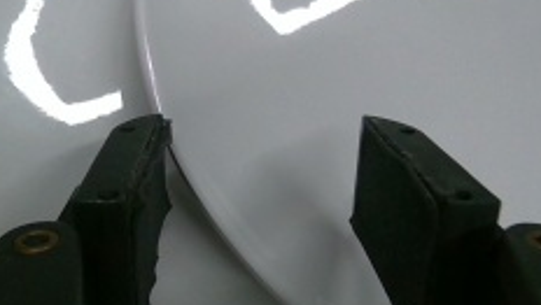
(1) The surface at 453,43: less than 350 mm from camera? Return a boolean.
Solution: true
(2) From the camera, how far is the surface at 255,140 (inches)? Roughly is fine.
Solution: about 4 in
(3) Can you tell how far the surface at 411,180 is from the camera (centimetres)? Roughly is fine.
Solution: about 8 cm
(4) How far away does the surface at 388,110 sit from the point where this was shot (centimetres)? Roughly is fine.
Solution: about 13 cm
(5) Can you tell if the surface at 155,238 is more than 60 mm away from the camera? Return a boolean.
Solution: true
